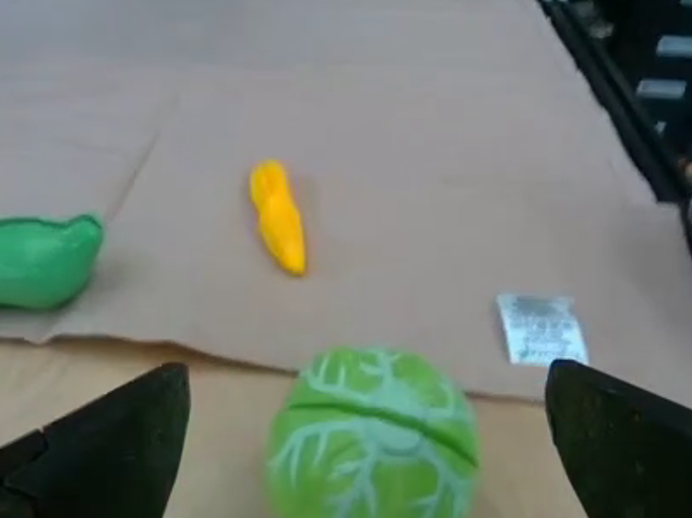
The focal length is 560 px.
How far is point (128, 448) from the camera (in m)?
0.079
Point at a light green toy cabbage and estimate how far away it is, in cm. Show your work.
Location: (374, 443)
Opposite edges: (269, 442), (474, 477)
Span in pixels = sqrt((474 - 269)^2 + (477 - 442)^2) = 208 px
Actual span: about 4.4 cm
Distance from the camera = focal length * actual span / span in pixels = 560 * 4.4 / 208 = 11.8 cm
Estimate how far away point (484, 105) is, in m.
0.302
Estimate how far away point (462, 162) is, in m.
0.261
